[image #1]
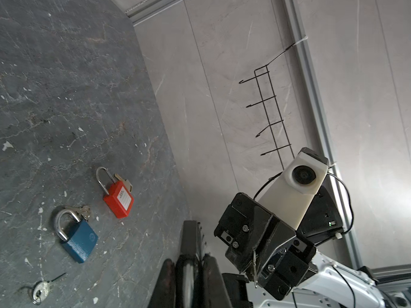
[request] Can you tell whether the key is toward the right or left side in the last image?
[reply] Left
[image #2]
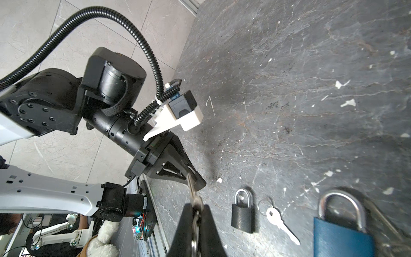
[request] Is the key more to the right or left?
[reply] Right
